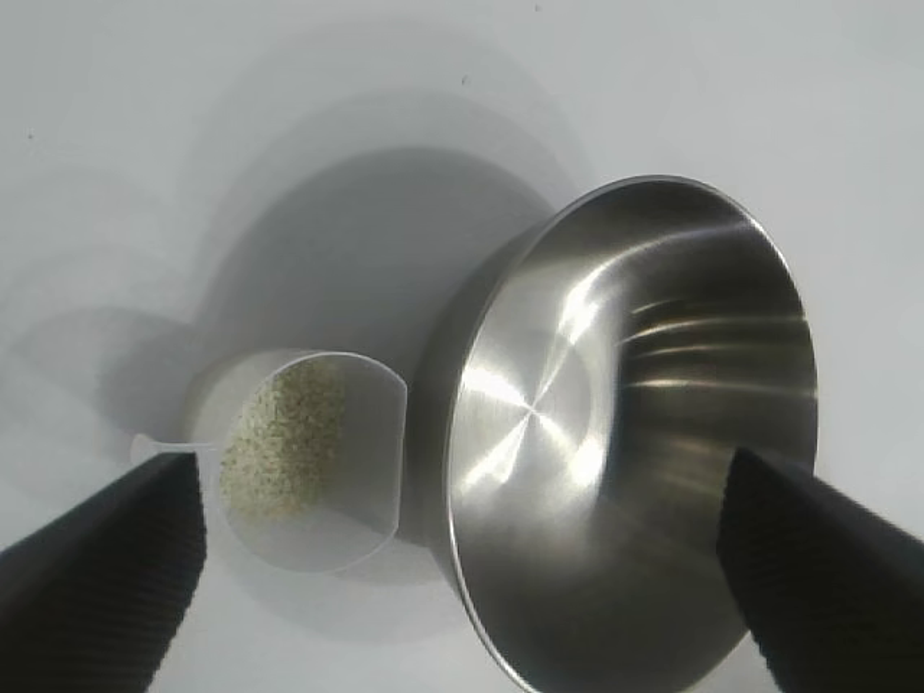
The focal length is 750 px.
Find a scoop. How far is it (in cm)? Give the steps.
Location: (335, 533)
Edges: (132, 449), (400, 467)
Size in pixels = sqrt((400 - 132)^2 + (467 - 449)^2) = 269 px
True size: about 10.2 cm
Depth = focal length * true size / size in pixels = 750 * 10.2 / 269 = 28.4 cm
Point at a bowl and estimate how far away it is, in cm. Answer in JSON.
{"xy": [630, 342], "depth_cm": 38.5}
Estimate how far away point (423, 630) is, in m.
0.372
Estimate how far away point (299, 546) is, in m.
0.272
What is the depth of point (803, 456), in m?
0.336
